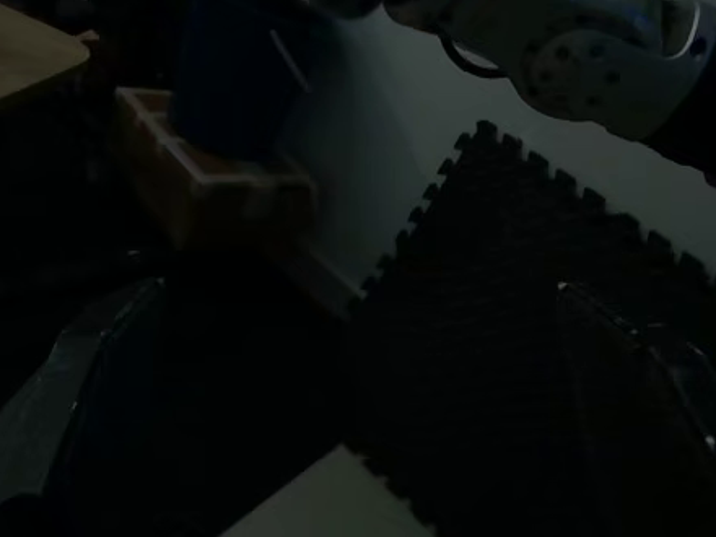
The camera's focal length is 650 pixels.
The camera sees the surface at (436, 339) at a depth of one hundred eleven centimetres.
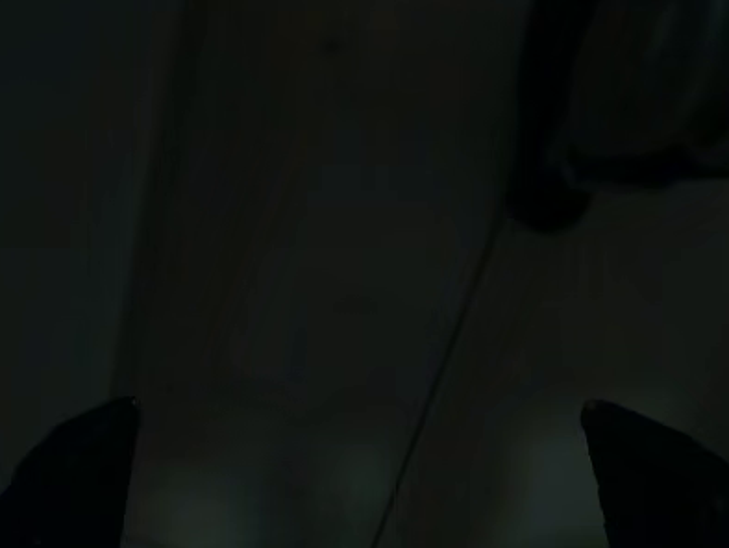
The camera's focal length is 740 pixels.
The camera sees the surface at (191, 104) at a depth of fifty-six centimetres.
